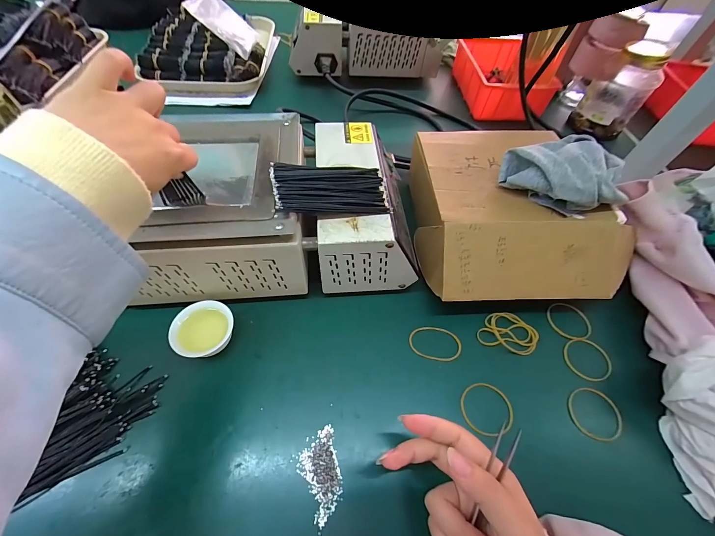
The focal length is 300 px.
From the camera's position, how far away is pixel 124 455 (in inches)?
9.59

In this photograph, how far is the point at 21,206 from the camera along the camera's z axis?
0.13m

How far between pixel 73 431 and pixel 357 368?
23.5cm

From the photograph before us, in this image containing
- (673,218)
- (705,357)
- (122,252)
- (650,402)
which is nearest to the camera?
(122,252)

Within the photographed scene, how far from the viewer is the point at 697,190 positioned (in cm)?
36.2

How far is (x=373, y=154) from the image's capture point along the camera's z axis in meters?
0.33

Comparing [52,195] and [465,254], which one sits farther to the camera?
[465,254]

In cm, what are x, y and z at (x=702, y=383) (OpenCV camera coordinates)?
(27.4, 9.2, 24.1)

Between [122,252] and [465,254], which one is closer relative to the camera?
[122,252]

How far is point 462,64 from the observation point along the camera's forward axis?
0.58m

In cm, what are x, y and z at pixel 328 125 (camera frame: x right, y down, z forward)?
(-3.4, -16.5, 35.1)

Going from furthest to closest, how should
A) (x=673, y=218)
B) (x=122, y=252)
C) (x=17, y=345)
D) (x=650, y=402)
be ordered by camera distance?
(x=673, y=218) > (x=650, y=402) > (x=122, y=252) > (x=17, y=345)

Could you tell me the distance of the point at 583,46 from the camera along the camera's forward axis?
0.54 metres

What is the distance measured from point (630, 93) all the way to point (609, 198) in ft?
1.14

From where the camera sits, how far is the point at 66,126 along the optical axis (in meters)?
0.15

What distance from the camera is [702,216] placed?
344 millimetres

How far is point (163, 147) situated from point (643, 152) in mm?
511

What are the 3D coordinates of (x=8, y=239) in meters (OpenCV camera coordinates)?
(-0.143, -0.012, 0.124)

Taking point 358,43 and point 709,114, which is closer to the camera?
point 709,114

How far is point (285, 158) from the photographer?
303mm

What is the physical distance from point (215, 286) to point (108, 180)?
0.15m

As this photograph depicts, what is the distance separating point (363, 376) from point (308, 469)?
0.09 m

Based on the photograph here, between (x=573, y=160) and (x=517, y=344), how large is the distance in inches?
7.26
